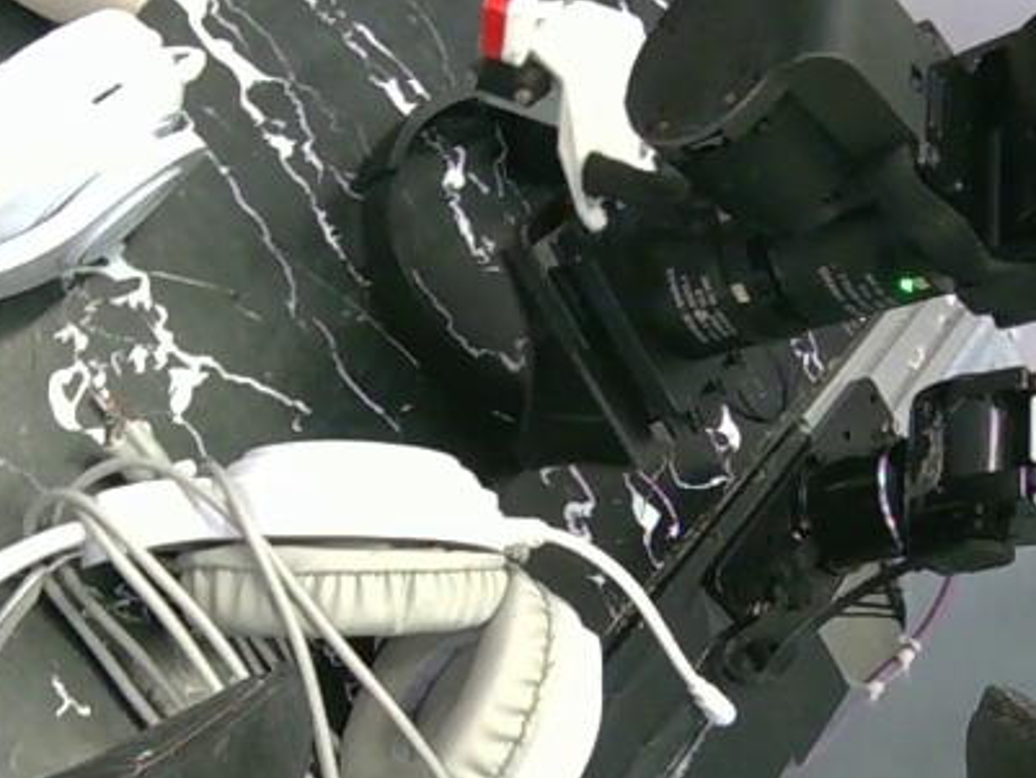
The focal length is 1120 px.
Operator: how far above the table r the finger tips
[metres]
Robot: 0.270 metres
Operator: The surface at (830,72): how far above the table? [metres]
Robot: 0.235 metres
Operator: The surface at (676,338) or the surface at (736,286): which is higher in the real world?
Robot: the surface at (736,286)
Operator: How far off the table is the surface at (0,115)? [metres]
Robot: 0.069 metres
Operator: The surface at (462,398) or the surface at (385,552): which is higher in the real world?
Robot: the surface at (385,552)
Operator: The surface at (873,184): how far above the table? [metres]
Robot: 0.221 metres
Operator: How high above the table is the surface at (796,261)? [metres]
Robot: 0.179 metres
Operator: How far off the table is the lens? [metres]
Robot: 0.381 metres
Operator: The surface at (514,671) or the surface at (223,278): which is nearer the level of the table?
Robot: the surface at (223,278)
